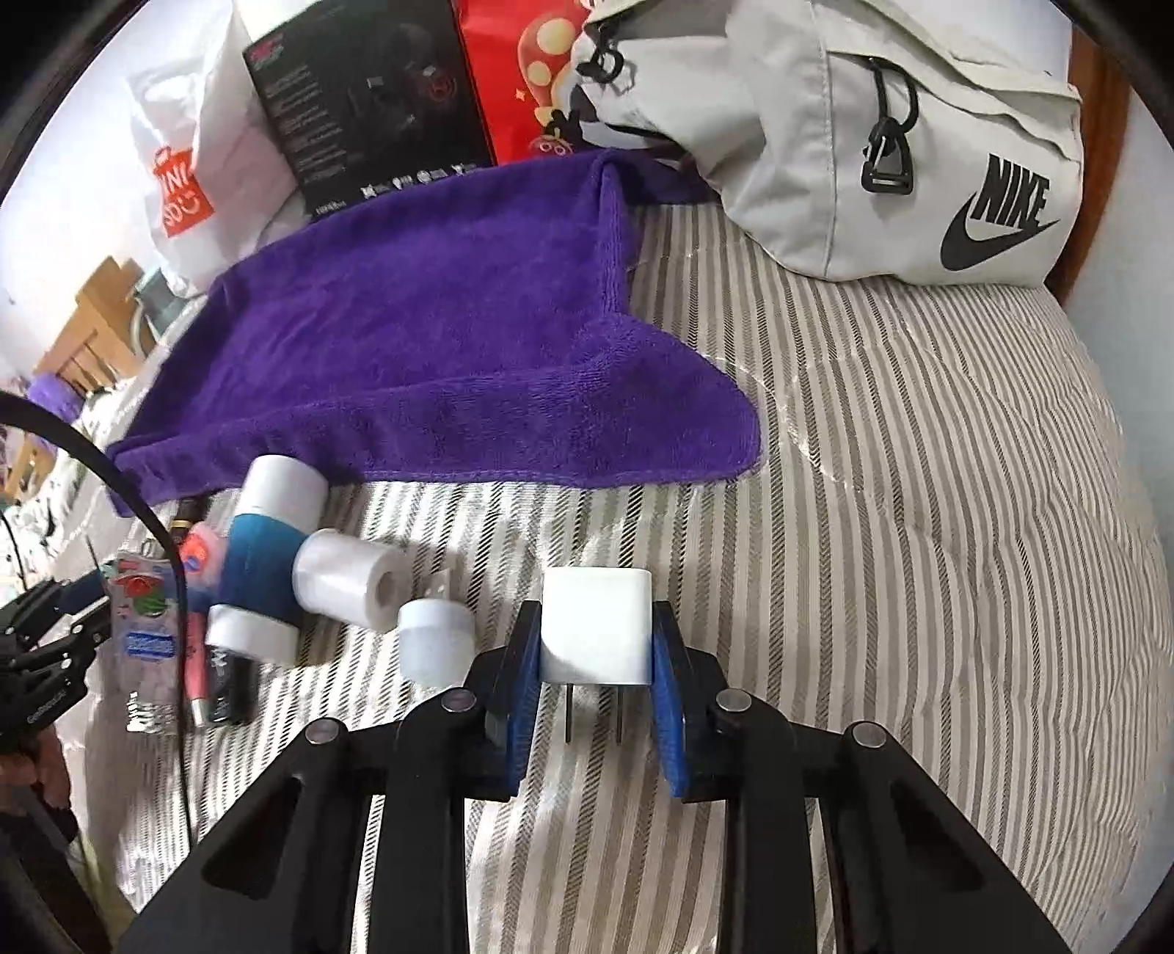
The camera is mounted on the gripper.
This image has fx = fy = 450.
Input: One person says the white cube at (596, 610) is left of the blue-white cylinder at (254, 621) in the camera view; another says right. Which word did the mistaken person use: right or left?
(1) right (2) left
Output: (2)
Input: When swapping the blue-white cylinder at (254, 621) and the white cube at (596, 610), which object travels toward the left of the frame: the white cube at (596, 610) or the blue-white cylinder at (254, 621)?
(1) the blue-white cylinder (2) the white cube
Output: (2)
